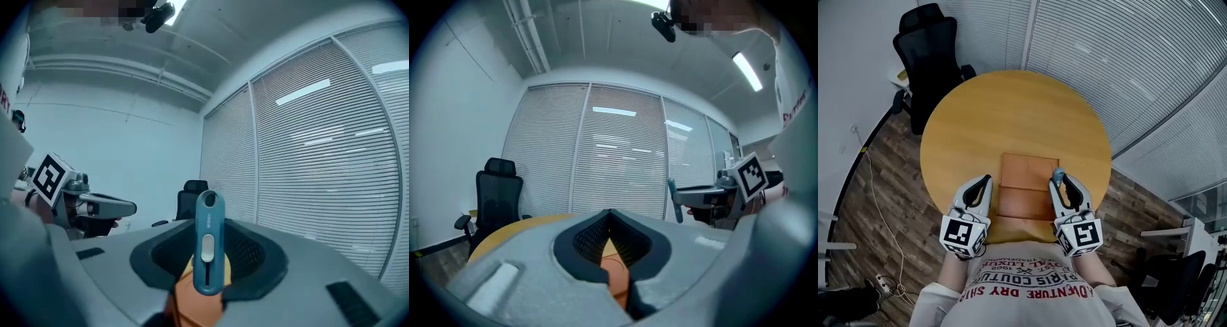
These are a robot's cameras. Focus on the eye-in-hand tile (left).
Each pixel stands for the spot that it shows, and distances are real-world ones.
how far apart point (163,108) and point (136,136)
Just about 0.76m.

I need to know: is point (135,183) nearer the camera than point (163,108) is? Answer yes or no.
yes

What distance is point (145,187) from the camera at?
I'd estimate 1.66m.

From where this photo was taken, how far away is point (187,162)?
2.06m, roughly.

